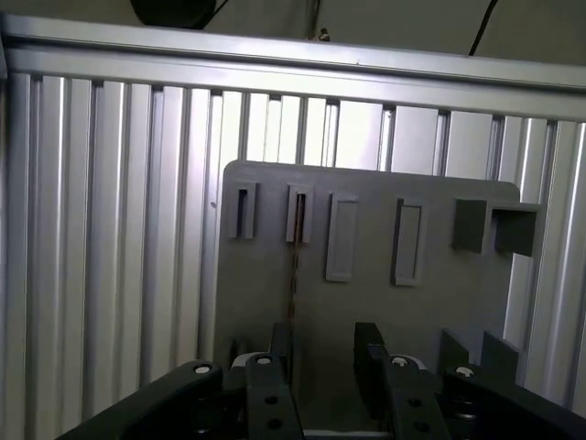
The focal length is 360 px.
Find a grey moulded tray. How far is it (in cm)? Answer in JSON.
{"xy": [404, 252], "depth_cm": 24.4}
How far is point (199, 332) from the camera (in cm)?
25.7
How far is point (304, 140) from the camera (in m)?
0.249
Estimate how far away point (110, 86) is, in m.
0.241
